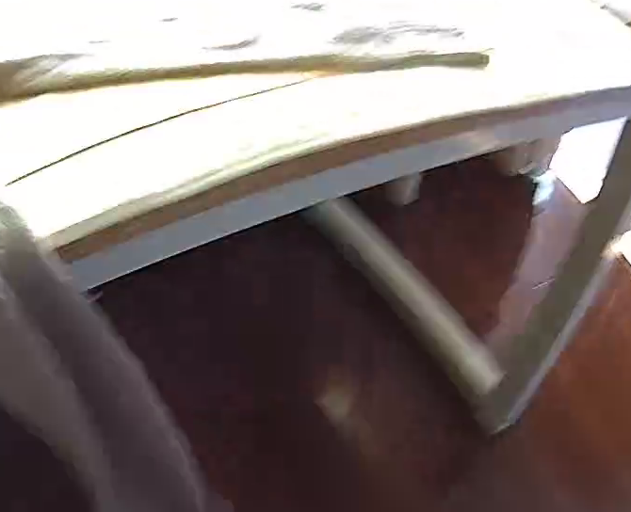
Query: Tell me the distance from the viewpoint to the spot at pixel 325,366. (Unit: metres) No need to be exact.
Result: 1.11
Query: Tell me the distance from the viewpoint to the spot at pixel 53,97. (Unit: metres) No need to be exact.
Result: 0.28
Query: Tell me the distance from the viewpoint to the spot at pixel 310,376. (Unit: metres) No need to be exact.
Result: 1.09
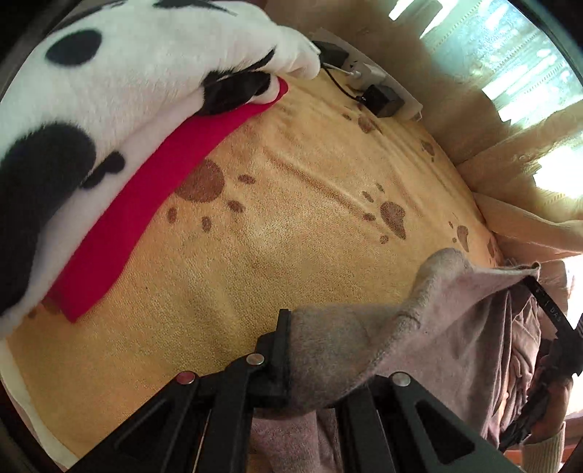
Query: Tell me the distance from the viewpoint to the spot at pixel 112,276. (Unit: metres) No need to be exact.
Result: 0.10
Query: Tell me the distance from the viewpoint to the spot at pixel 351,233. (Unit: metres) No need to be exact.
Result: 0.17
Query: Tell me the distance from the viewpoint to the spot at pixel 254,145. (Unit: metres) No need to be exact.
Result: 0.16
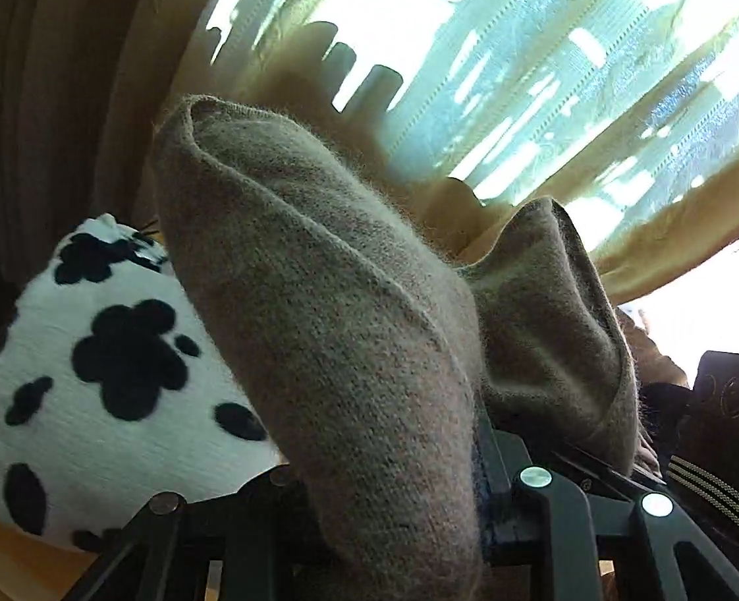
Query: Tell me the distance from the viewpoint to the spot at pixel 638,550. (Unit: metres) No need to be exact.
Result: 0.06
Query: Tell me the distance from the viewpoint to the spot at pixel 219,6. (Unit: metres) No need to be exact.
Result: 0.41
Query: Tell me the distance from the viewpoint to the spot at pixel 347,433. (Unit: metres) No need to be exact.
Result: 0.07
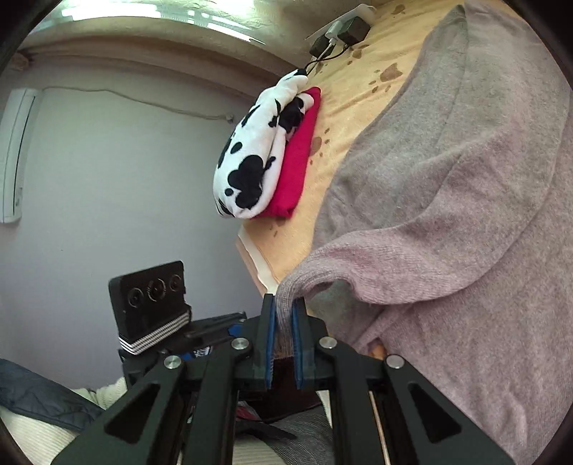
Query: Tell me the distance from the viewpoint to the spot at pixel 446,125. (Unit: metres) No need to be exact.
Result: 0.13
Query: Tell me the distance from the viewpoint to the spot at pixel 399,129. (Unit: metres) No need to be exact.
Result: 0.19
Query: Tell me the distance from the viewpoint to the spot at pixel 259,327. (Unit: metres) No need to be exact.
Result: 0.09
